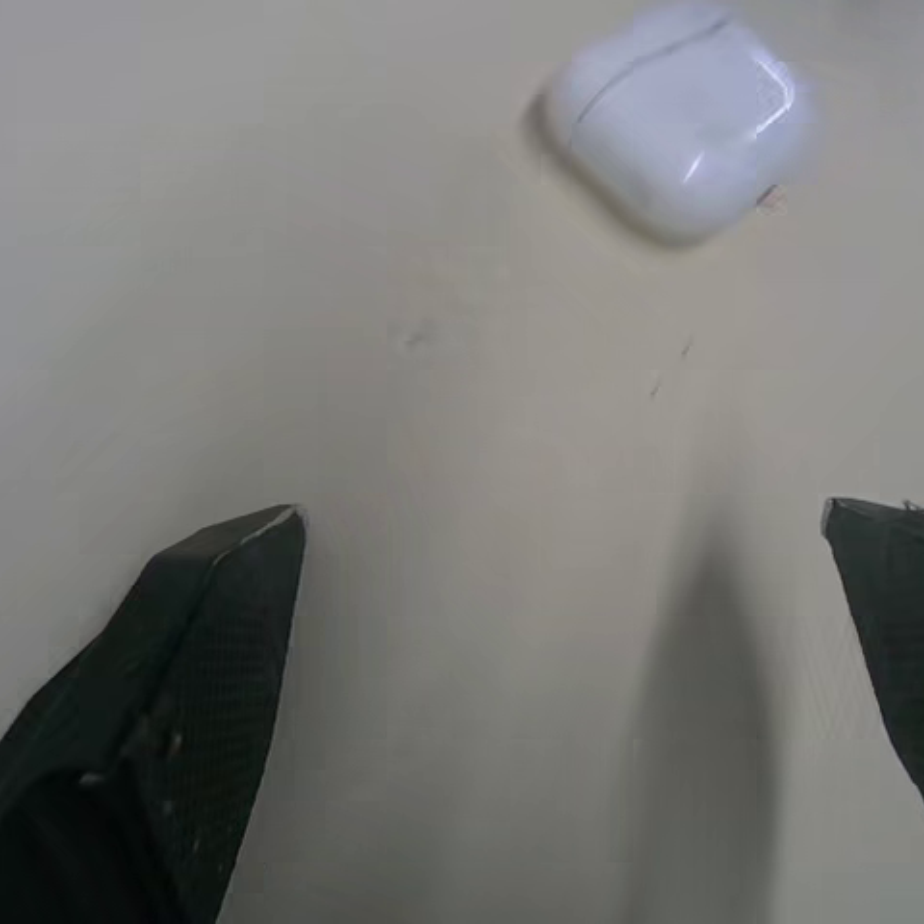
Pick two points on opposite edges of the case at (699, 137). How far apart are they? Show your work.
True size ≈ 4.7 cm
Edge pixels: (602, 40), (761, 199)
Apparent size = √((761 − 602)² + (199 − 40)²) = 225 px
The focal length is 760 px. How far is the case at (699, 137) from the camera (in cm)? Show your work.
Distance from the camera = focal length × true size / apparent size = 760 × 4.7 / 225 = 15.9 cm
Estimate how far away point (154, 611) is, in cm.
6.7
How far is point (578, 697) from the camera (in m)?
0.108
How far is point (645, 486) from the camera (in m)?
0.128
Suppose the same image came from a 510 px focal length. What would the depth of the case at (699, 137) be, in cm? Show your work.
Distance from the camera = focal length × true size / apparent size = 510 × 4.7 / 225 = 10.7 cm
